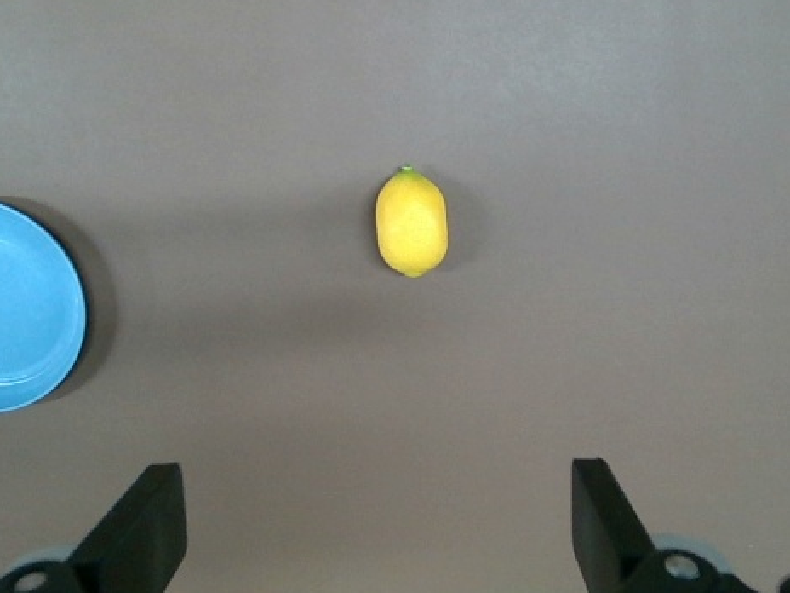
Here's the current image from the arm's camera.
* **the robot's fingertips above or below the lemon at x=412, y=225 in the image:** Below.
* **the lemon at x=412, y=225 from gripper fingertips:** 373 millimeters.
